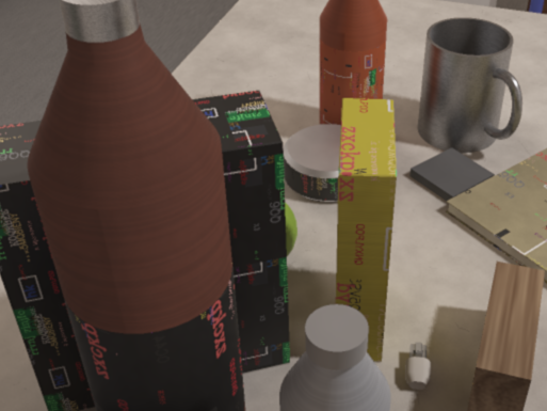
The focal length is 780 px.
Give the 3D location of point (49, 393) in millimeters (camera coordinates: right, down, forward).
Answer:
(-146, 123, 521)

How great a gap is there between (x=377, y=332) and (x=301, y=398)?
172 mm

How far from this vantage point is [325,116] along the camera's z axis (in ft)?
2.510

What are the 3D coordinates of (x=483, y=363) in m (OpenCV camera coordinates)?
(0.134, 0.101, 0.487)

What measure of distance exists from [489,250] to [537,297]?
0.396 feet

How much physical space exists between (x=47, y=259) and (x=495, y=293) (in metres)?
0.297

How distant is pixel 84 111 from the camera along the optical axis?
12.94 inches

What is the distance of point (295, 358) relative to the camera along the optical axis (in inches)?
22.28

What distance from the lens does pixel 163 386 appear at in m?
0.410

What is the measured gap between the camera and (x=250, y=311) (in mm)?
520

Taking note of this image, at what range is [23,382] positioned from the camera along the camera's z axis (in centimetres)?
56.0

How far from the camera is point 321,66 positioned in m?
0.740

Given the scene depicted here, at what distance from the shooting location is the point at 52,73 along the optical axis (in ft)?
9.297

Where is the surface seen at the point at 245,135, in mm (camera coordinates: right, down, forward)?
(-16, -40, 448)

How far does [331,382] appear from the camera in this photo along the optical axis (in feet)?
1.208
